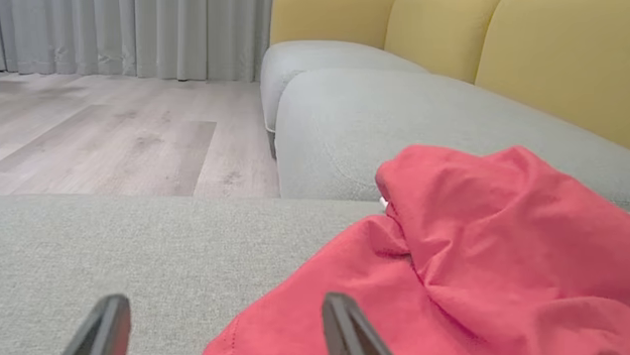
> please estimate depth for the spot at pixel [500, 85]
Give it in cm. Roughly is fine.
162
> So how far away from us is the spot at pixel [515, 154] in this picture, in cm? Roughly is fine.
39
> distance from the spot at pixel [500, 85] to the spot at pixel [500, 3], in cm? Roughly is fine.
28
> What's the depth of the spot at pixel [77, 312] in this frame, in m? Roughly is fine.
0.26
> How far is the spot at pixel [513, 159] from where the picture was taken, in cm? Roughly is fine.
39
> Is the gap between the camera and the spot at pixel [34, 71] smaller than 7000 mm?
yes
